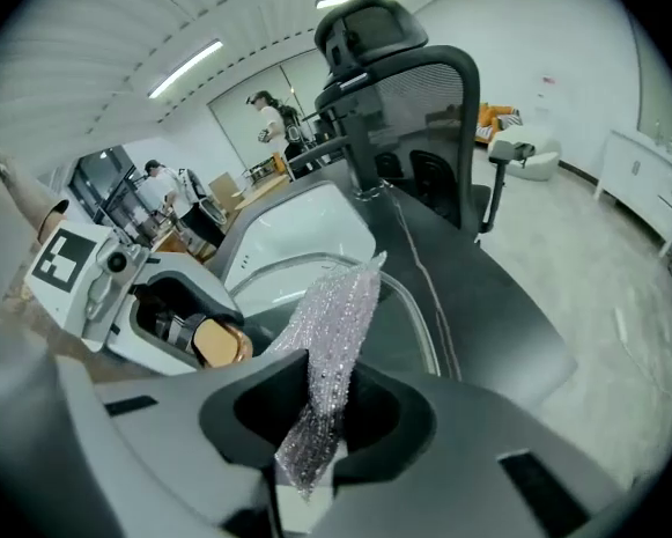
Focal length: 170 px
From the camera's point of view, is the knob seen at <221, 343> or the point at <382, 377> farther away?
The knob seen at <221, 343>.

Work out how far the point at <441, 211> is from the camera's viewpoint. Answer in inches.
Approx. 21.4 in.

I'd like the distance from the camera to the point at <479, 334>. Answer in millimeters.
Approx. 115 mm.

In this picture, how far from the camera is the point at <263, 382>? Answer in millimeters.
Approx. 60 mm.

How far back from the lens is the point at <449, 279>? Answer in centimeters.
Approx. 15.8 cm.

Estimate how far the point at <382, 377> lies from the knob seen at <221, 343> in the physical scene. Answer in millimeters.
Approx. 105 mm.

